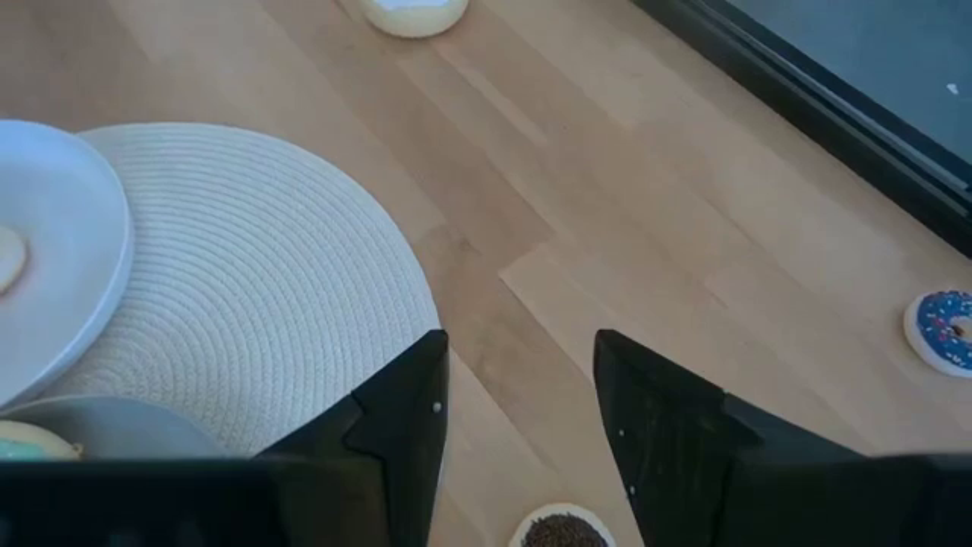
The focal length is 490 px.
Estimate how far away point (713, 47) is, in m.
0.366
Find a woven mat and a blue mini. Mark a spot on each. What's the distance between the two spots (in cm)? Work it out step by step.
Woven mat: at (260, 289), depth ≈ 28.5 cm
Blue mini: at (945, 325), depth ≈ 27.3 cm
Gap in the image plane ≈ 38.9 cm
Depth gap = 28.5 - 27.3 = 1.2 cm
Distance = √(gap in the image plane² + depth gap²) = √(38.9² + 1.2²) = 38.9 cm
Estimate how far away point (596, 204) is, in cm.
31.7
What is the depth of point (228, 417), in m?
0.254
